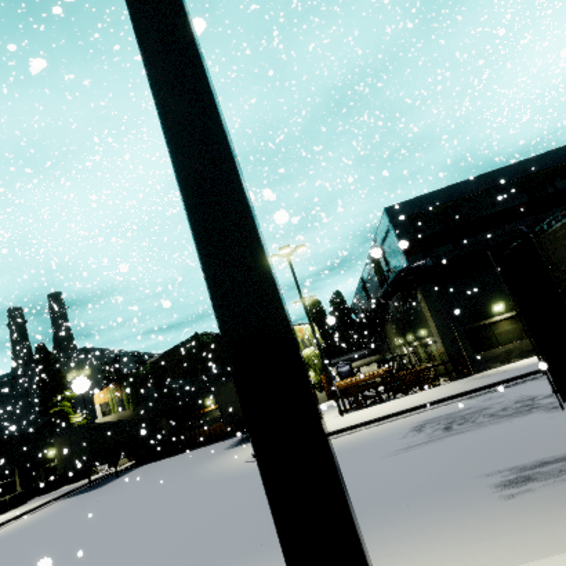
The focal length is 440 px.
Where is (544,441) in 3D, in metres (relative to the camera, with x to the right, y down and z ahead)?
(5.74, 3.50, 10.43)

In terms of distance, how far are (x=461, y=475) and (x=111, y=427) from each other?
97.1 ft

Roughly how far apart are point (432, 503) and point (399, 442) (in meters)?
6.45

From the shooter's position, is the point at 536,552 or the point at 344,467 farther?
the point at 344,467

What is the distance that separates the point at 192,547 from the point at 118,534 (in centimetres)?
504

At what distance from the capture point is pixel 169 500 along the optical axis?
16981mm

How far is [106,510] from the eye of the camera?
62.9ft

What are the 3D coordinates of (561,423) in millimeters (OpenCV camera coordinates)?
(6717, 3415, 11494)

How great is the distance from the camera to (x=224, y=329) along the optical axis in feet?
3.74

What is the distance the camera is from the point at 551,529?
6355 millimetres

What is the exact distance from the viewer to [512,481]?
856 cm

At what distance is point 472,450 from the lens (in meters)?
11.4

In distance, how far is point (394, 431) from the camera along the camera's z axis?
17174 millimetres

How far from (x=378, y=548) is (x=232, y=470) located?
1356cm

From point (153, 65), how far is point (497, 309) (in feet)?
93.0

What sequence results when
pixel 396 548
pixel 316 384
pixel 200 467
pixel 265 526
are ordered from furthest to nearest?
pixel 316 384 → pixel 200 467 → pixel 265 526 → pixel 396 548

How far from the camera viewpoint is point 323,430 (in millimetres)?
1079

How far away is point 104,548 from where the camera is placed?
1253 centimetres

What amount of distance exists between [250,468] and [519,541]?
13.8 m

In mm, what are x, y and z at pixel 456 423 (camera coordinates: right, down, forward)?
(5624, 4622, 15262)

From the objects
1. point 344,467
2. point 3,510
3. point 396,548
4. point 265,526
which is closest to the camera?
point 396,548

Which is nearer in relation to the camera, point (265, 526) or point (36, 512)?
point (265, 526)

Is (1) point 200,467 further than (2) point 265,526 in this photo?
Yes
